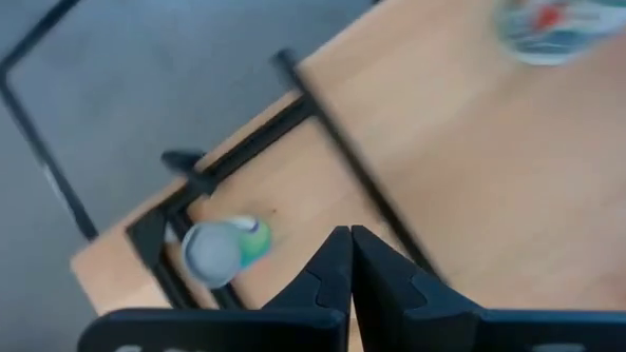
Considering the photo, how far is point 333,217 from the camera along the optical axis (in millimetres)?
396

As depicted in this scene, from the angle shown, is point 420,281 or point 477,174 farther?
point 477,174

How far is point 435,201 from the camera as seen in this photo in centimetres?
22.7

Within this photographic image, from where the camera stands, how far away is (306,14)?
125.3cm

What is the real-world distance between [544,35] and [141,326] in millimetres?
241

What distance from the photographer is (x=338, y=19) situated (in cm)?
122.8

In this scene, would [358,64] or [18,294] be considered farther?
[18,294]

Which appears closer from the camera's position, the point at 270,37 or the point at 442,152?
the point at 442,152

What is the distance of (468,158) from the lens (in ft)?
0.730

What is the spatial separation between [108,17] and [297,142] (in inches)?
58.50

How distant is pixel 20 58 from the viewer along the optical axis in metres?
1.562

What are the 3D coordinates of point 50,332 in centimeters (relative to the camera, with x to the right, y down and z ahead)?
(-127.1, 75.8, 162.8)

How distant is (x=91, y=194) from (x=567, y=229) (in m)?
1.714

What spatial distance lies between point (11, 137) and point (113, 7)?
826 mm

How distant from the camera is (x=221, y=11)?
52.13 inches

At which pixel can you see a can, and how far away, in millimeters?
(226, 249), 339 millimeters

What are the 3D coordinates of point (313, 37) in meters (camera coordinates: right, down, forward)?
(0.000, -0.504, 1.248)

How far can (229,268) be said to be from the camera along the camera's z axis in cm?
33.7
